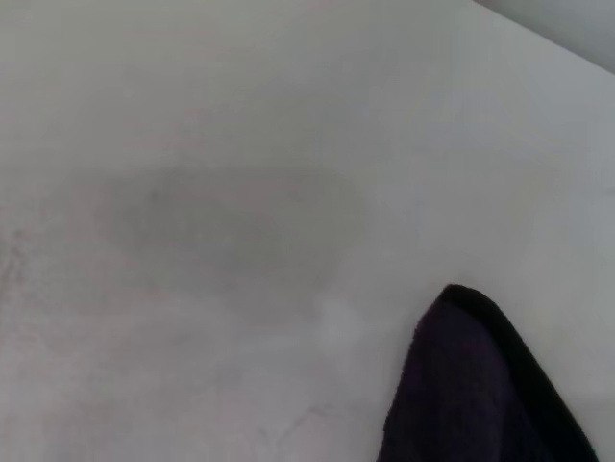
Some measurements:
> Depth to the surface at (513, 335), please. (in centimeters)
21.8 cm
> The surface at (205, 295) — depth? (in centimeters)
22.1 cm
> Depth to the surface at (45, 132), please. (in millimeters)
256 mm
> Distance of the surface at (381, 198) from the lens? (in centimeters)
24.9 cm
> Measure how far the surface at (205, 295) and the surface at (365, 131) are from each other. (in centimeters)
10.7 cm
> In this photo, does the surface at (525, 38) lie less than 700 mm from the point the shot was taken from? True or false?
true
